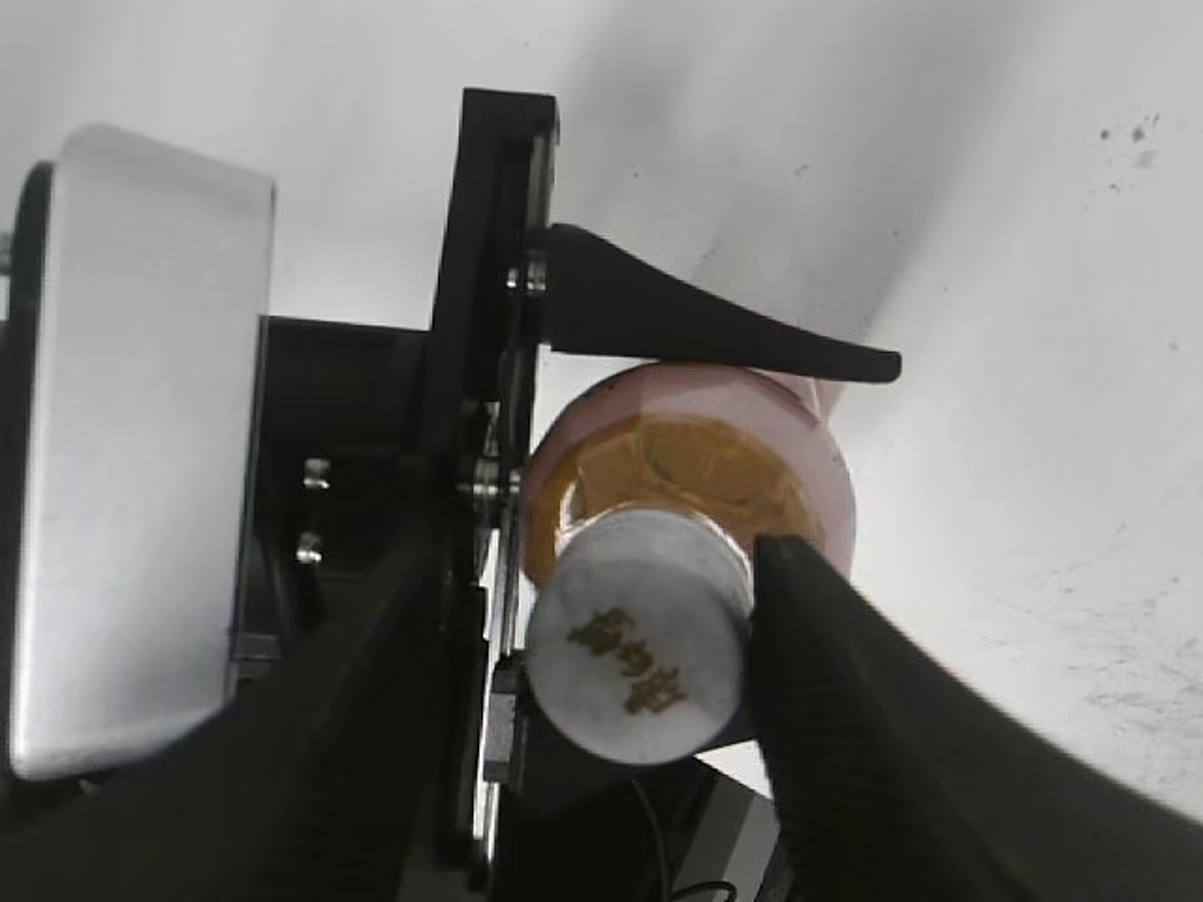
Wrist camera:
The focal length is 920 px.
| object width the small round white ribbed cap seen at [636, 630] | 1.1 inches |
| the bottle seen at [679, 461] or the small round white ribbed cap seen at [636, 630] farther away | the bottle |
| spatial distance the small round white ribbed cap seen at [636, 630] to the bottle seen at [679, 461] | 1.9 inches |
